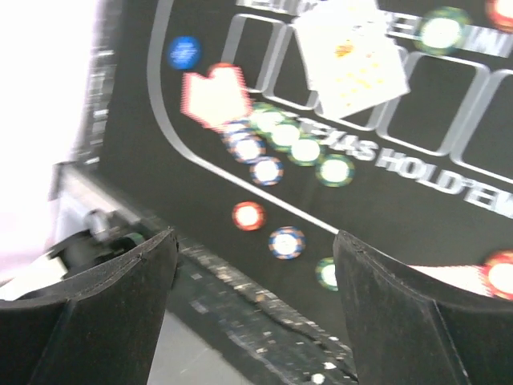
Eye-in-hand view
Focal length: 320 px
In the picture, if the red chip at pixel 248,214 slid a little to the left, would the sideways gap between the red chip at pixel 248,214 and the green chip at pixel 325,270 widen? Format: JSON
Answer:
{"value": "yes"}
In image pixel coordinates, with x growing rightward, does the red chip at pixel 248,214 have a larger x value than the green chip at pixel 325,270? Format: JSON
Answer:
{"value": "no"}
